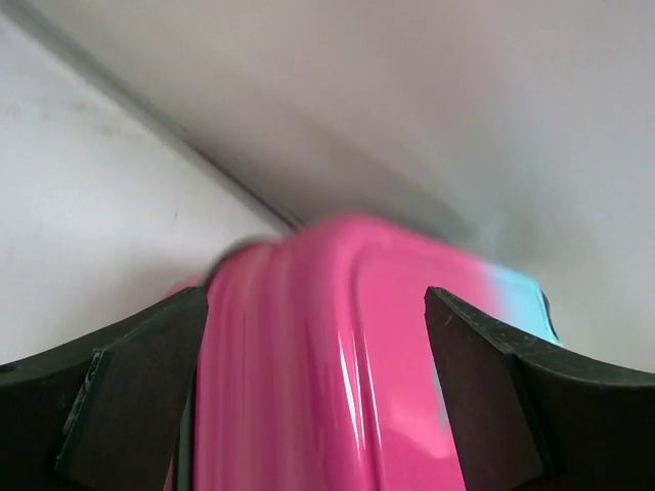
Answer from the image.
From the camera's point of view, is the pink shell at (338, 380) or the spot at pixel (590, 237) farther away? spot at pixel (590, 237)
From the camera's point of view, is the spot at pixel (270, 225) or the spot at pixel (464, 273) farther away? spot at pixel (270, 225)
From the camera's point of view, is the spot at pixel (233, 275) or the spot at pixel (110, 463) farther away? spot at pixel (233, 275)
